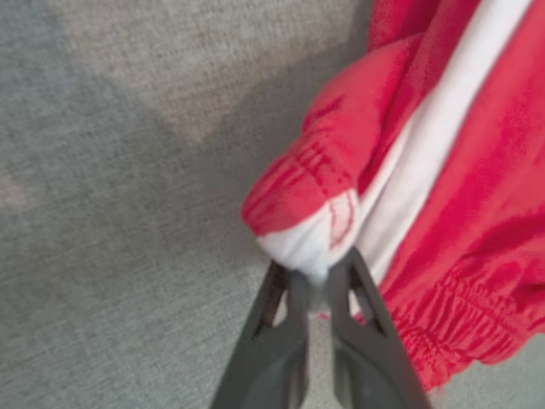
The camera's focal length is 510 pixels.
How far away from the viewer does pixel (236, 299) sit?
a) 10.8 in
b) 6.1 in

b

How far away from the viewer does pixel (467, 346) sit?
a) 10.5 in
b) 6.3 in
c) 17.5 in

b

How far away from the viewer does pixel (433, 353) sit?
a) 6.3 in
b) 4.1 in

a

